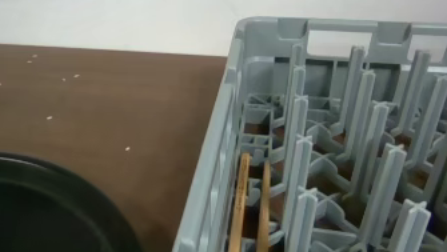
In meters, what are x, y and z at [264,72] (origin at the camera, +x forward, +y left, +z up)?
(0.477, -0.042, 0.058)

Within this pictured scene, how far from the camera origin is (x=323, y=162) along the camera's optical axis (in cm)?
39.3

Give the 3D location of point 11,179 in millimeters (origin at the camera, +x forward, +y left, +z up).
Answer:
(363, 189, -48)

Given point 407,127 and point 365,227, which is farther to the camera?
point 407,127

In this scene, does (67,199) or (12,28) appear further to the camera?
(12,28)

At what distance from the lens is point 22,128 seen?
456 millimetres

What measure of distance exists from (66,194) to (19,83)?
27.4 cm

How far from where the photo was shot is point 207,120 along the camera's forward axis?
1.592 feet

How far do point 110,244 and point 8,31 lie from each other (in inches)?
19.68

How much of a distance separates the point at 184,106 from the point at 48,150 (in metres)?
0.166

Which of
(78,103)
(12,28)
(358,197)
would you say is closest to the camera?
(358,197)

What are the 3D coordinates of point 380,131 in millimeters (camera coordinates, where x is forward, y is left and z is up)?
(349, -116, -4)

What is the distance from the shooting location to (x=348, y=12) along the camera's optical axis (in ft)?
2.000

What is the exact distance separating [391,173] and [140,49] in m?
0.451

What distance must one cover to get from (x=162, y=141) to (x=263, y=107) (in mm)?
112

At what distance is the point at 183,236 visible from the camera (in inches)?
7.77

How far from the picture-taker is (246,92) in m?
0.467

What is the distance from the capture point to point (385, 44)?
439 mm

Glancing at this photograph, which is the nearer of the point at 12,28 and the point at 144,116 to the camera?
the point at 144,116

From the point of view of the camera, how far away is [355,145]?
40.5cm

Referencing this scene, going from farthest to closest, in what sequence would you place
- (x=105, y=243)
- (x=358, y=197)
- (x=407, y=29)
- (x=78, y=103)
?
1. (x=78, y=103)
2. (x=407, y=29)
3. (x=358, y=197)
4. (x=105, y=243)

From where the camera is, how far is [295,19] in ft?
1.519

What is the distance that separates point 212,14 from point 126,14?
5.10 inches
